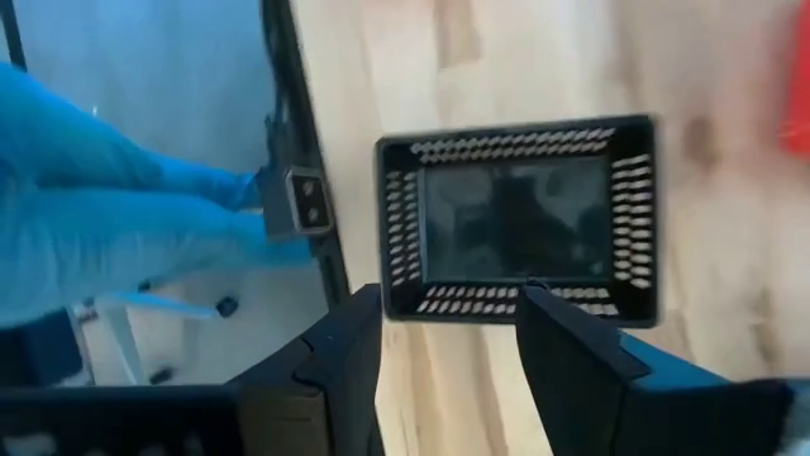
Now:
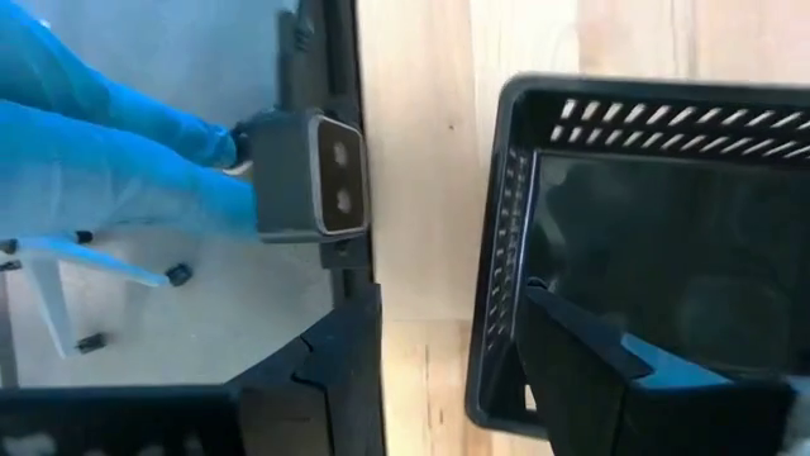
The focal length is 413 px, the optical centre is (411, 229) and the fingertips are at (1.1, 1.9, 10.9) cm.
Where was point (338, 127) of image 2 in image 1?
[304, 176]
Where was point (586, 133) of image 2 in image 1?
[441, 157]
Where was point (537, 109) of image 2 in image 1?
[399, 151]
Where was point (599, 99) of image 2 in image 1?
[434, 141]
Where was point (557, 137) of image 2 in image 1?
[427, 161]
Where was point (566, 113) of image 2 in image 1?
[416, 150]
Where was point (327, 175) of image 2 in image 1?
[301, 201]
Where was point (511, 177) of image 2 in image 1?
[395, 189]
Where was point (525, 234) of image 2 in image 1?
[424, 221]
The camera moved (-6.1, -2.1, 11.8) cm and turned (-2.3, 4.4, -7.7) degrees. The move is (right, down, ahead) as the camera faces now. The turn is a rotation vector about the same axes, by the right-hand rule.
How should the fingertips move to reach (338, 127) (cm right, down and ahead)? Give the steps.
In image 1: (304, 176)
Lens distortion: small
Corrected for the turn = (304, 176) rotated by (2.3, -4.4, 7.7) degrees = (278, 141)
Shift in x = 278 - 338 = -60 px
Pixels from centre = 278 - 411 = -133 px
Depth = (focal length × move right - pixels from centre × move ahead) / shift = (413 × (-6.1) - (-133) × 11.8) / (-60) = (-2519.3 - (-1569.4)) / (-60) = -949.9 / (-60) = 15.8 cm
Right of the camera = (x - centre x) × depth / focal length = (338 - 411) × 15.8 / 413 = -2.8 cm
Down from the camera = (y - centre y) × depth / focal length = (127 - 229) × 15.8 / 413 = -3.9 cm
From the fingertips = (right, down, depth) - fingertips = (-2.8, -3.9, 15.8) - (1.1, 1.9, 10.9) = (-3.9, -5.8, 4.9) cm
Is that point where the fingertips would close? no
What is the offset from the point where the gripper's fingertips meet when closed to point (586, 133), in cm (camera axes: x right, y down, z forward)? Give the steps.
In image 1: (441, 157)
Lens distortion: small
Corrected for the turn = (441, 157) rotated by (2.3, -4.4, 7.7) degrees = (420, 143)
Shift in x = 420 - 586 = -166 px
Pixels from centre = 420 - 411 = 9 px
Depth = (focal length × move right - pixels from centre × move ahead) / shift = (413 × (-6.1) - 9 × 11.8) / (-166) = (-2519.3 - 106.2) / (-166) = -2625.5 / (-166) = 15.8 cm
Right of the camera = (x - centre x) × depth / focal length = (586 - 411) × 15.8 / 413 = 6.7 cm
Down from the camera = (y - centre y) × depth / focal length = (133 - 229) × 15.8 / 413 = -3.7 cm
From the fingertips = (right, down, depth) - fingertips = (6.7, -3.7, 15.8) - (1.1, 1.9, 10.9) = (5.6, -5.6, 4.9) cm
Is that point where the fingertips would close? no
